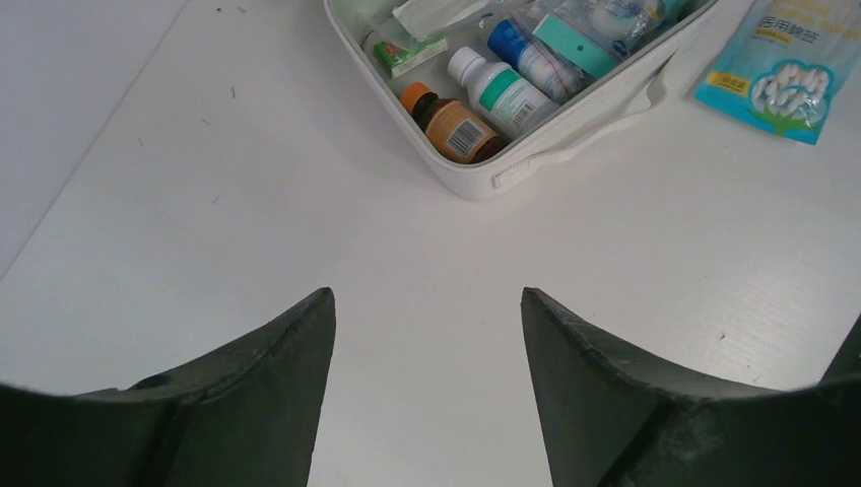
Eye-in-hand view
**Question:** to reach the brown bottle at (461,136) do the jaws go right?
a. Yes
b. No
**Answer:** a. Yes

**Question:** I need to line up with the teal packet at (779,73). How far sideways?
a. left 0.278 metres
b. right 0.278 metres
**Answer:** b. right 0.278 metres

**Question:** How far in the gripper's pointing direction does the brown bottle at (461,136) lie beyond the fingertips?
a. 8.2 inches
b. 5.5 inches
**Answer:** a. 8.2 inches

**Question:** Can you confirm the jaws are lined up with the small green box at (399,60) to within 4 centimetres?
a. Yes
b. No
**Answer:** b. No

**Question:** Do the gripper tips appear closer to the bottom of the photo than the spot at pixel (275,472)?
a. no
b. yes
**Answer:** a. no

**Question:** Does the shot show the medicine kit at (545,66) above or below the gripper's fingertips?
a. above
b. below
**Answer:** a. above

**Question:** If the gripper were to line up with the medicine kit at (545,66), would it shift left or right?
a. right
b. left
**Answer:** a. right

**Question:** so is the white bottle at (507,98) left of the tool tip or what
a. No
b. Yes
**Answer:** a. No

